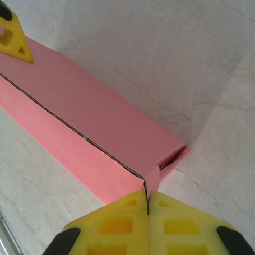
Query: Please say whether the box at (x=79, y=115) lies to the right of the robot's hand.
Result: No.
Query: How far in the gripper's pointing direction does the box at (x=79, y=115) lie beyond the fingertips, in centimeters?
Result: 4.0 cm.
